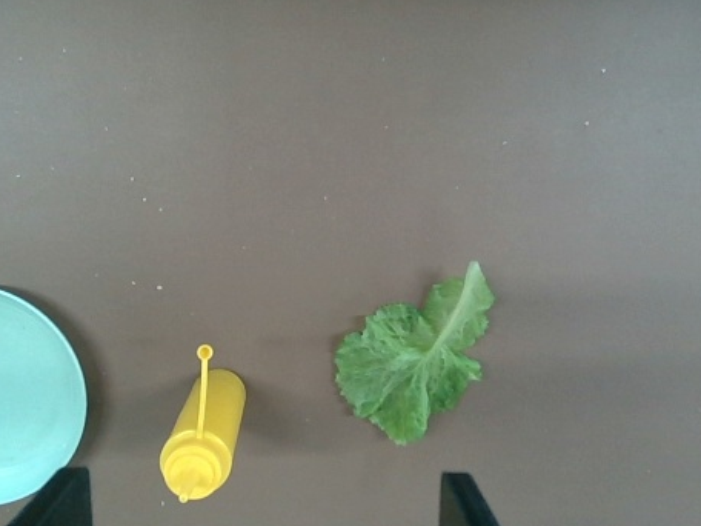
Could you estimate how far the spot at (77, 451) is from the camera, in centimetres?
I'd estimate 52.2 centimetres.

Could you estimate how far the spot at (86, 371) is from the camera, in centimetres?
I'd estimate 51.3 centimetres.

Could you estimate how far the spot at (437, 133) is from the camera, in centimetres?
I'd estimate 51.6 centimetres.

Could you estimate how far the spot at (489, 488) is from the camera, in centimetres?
I'd estimate 56.3 centimetres.

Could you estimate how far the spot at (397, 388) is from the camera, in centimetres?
I'd estimate 52.8 centimetres.

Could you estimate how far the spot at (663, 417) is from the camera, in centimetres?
I'd estimate 56.9 centimetres.

